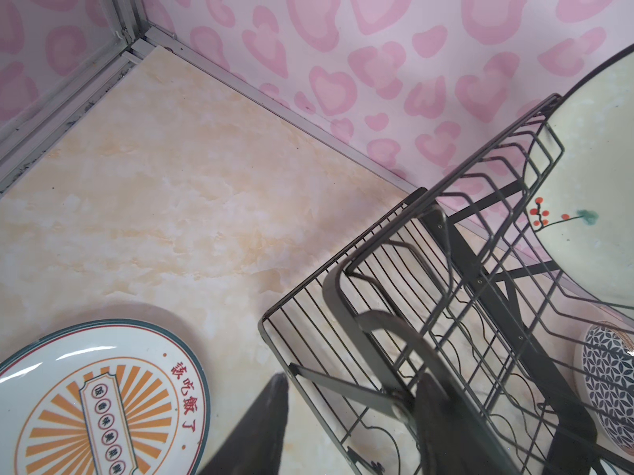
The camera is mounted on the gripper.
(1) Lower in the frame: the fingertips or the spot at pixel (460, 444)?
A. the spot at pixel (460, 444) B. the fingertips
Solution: A.
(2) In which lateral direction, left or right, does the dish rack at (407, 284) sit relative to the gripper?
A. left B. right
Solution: B.
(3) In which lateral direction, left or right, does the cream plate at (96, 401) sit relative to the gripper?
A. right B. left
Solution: B.
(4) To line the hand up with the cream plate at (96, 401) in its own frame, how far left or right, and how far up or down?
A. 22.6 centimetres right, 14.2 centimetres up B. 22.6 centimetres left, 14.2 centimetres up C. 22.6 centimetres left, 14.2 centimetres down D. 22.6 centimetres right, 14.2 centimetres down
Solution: C.
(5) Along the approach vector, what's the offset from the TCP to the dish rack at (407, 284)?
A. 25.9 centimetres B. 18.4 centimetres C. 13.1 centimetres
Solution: A.
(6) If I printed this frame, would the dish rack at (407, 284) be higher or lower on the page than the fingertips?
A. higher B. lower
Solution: A.
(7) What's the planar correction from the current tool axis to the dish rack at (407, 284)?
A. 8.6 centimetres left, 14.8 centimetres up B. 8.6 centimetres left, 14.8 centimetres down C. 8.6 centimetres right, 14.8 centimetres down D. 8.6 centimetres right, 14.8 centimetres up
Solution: C.
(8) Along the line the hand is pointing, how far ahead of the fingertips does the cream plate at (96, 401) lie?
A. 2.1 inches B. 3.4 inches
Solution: B.
